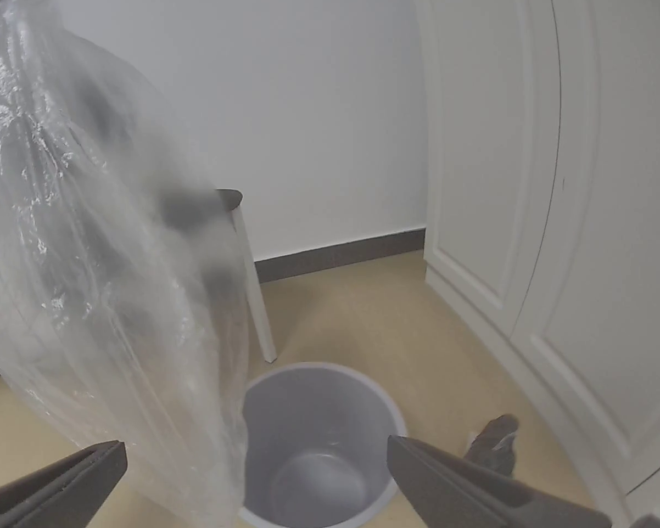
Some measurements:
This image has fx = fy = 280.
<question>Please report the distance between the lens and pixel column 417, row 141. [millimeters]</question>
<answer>roughly 973 mm</answer>
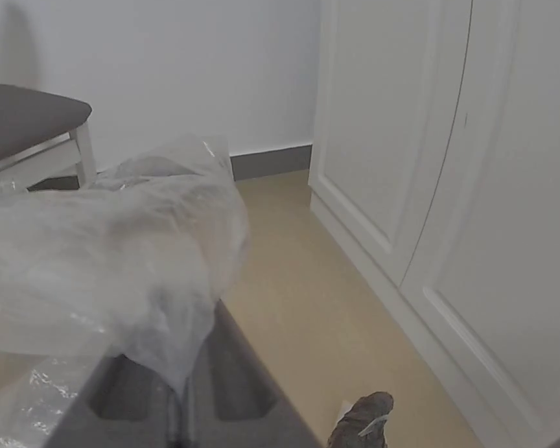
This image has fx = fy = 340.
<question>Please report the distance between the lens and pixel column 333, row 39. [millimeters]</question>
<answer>roughly 677 mm</answer>
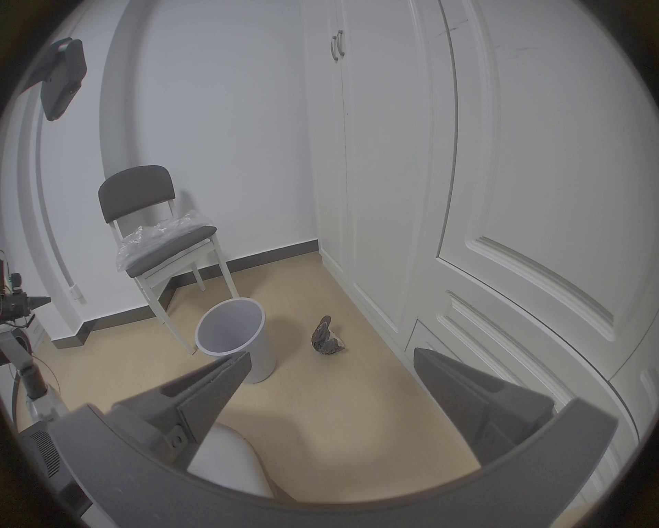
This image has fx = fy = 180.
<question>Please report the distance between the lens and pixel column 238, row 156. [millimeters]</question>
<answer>roughly 860 mm</answer>
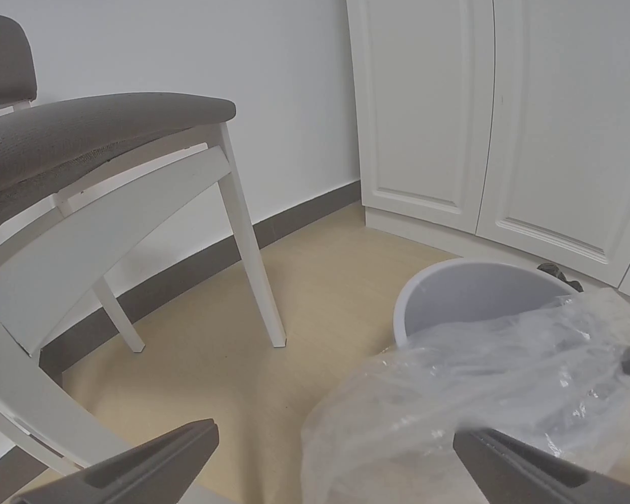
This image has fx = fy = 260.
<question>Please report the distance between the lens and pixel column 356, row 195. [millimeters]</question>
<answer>roughly 1191 mm</answer>
